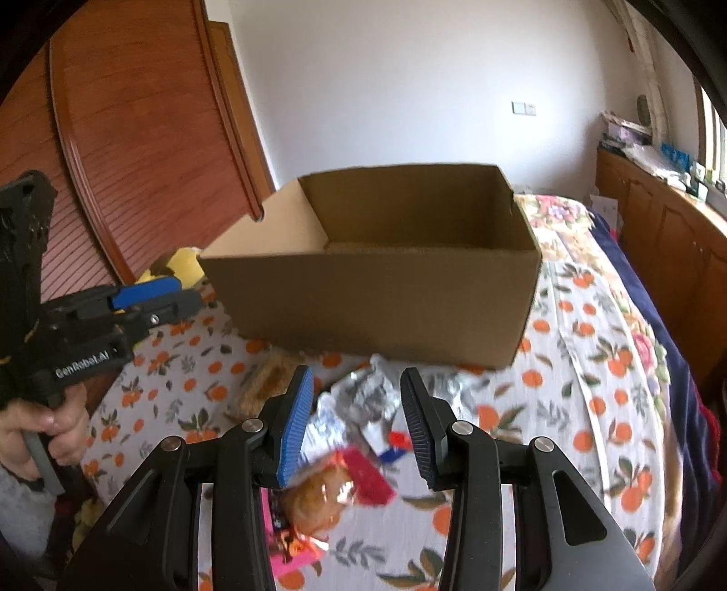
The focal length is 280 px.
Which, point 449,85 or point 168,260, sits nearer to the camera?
point 168,260

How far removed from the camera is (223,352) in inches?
12.49

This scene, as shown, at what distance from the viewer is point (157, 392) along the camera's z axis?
280 millimetres

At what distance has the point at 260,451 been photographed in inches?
2.72

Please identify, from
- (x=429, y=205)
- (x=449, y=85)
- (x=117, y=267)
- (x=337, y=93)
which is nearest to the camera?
(x=429, y=205)

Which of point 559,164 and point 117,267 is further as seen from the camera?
point 559,164

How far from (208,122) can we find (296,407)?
1187mm

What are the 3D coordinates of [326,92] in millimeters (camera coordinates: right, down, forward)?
(-205, -1469, 1565)

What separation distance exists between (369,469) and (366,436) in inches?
1.46

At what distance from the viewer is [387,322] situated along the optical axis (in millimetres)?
228

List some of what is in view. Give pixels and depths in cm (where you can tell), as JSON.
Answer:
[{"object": "orange-brown transparent snack packet", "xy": [321, 498]}, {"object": "red packet", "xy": [366, 473], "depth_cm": 16.1}]

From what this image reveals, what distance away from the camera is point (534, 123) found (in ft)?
4.242

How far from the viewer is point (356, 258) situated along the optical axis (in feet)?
0.623

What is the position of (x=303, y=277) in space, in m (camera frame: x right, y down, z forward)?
(-0.041, -0.019, 0.218)

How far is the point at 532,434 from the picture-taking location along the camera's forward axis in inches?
6.80

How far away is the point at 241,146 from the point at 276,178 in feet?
3.887

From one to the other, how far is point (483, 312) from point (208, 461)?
0.624 feet

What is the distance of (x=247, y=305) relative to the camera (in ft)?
0.901
